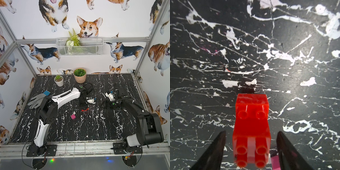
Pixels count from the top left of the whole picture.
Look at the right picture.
Does point (x=305, y=75) lie farther from the camera than point (x=171, y=135)? Write 1 for yes and 0 for no. 0
depth of the black marble table near (x=310, y=102)
Give it in mm. Reply in plain English. Roughly 138 mm.
What distance is point (x=220, y=103) from the camera at? Give it in mm. Reply in plain English. Approximately 133 mm.
checking depth order, point (x=300, y=107) or point (x=245, y=27) nearer the camera? Reply in plain English. Point (x=245, y=27) is in front.
What's the depth to point (x=337, y=60)? Give it in mm. Reply in plain English. Around 117 mm.
Depth estimate for point (x=331, y=76), please. Give it in mm. Reply in plain English. Looks like 124 mm.
